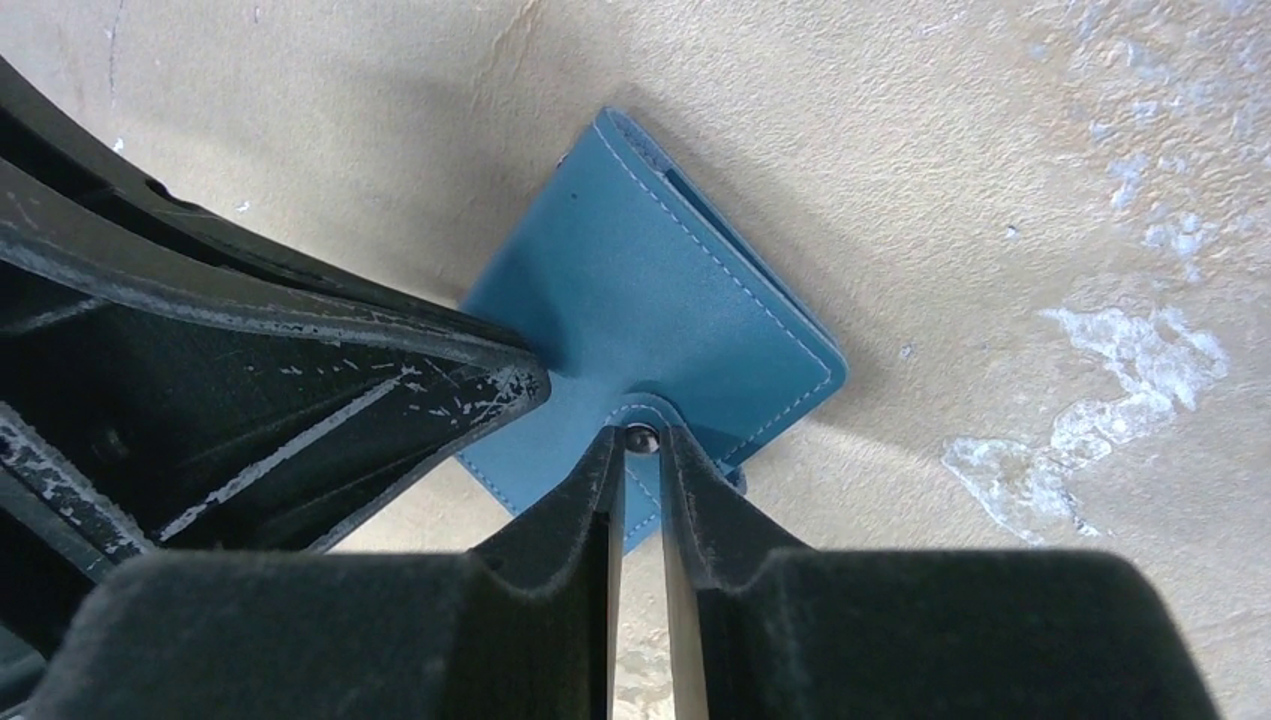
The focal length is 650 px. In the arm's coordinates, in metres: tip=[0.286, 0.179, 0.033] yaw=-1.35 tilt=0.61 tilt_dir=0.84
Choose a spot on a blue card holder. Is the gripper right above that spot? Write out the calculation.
Blue card holder: at (664, 326)
Where the gripper would land: (646, 430)
Gap right in the image ~ 0.001 m
Gap up in the image ~ 0.023 m
Image right, in the arm's axes = (cos(yaw), sin(yaw)) = (cos(-1.35), sin(-1.35)) = (0.219, -0.976)
Image up, in the arm's axes = (-sin(yaw), cos(yaw)) = (0.976, 0.219)
Move = gap right * image right + gap up * image up = 0.001 * (0.219, -0.976) + 0.023 * (0.976, 0.219) = (0.023, 0.004) m
Target = tip + move = (0.286, 0.179) + (0.023, 0.004) = (0.309, 0.183) m
Distance to move = sqrt(0.023**2 + 0.004**2) = 0.023 m
Lined up (within 0.02 m)? 0.023 >= 0.02, so no
